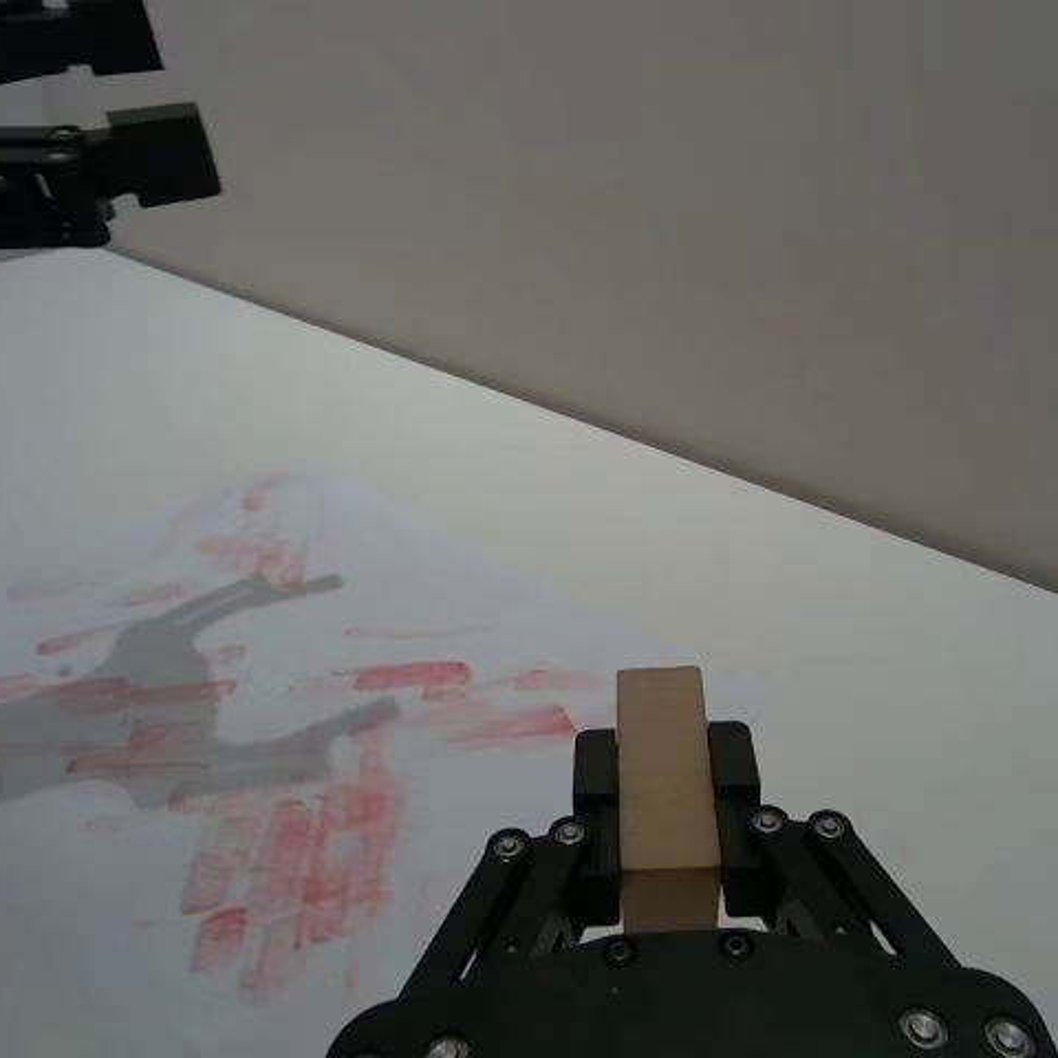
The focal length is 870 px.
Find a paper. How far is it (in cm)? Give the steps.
Position in the image: (236, 739)
Edges: (40, 942), (420, 525)
Size in the image = √((420 − 40)² + (942 − 525)²) = 564 px
True size ≈ 20.6 cm
Distance = focal length × true size / size in the image = 870 × 20.6 / 564 = 31.8 cm
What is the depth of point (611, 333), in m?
0.45
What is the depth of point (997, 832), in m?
0.27
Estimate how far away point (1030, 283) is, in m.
0.32
